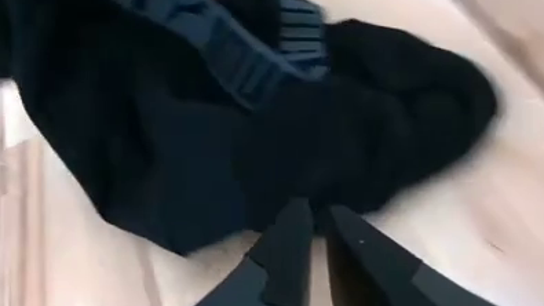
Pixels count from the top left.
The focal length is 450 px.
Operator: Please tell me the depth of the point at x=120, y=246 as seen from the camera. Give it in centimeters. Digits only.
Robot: 25.5
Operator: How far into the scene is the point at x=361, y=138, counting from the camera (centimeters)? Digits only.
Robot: 21.5
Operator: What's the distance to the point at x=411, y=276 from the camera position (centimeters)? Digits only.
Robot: 6.9
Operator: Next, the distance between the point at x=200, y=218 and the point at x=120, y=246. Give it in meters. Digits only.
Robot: 0.066
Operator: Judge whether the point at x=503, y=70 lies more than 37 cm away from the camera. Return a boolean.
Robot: false
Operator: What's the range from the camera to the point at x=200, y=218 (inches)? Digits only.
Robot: 8.6
